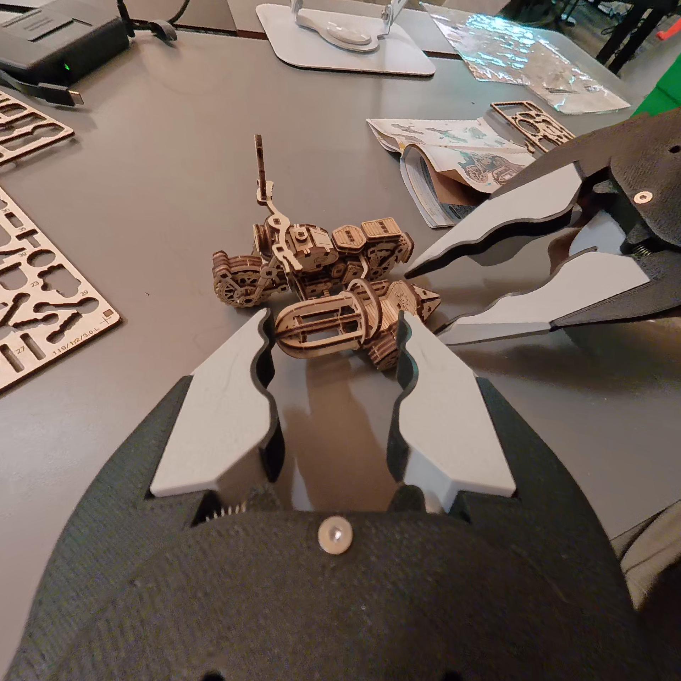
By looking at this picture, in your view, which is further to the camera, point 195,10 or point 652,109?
point 652,109

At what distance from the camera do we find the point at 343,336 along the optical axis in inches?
5.92

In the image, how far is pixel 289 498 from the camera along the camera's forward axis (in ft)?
0.474

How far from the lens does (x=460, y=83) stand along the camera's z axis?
40.7 cm

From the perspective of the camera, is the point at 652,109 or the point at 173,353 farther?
the point at 652,109

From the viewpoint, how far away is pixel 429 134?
1.013 feet

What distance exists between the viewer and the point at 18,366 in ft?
0.483

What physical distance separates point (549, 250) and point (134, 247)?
0.281 meters

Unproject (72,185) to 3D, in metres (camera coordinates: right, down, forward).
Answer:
(-0.193, -0.112, 0.206)

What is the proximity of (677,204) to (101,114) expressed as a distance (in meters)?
0.393

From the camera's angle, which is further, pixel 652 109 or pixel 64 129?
pixel 652 109

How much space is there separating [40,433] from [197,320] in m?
0.089

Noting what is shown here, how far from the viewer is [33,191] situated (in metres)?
0.198

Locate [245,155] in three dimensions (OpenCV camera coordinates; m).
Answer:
(-0.085, -0.165, 0.255)

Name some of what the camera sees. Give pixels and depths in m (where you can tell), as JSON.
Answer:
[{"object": "wooden sidecar", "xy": [331, 328], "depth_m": 0.147}, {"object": "small wooden sheet", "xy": [534, 125], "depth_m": 0.381}, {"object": "instruction booklet", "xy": [442, 165], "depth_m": 0.239}, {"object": "wooden motorcycle model", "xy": [305, 258]}, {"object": "clear plastic bag", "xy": [515, 55]}, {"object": "grey table", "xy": [165, 177], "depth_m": 0.226}]

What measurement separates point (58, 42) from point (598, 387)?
52.0cm

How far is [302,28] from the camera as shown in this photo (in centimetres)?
38.4

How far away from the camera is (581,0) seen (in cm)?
364.5
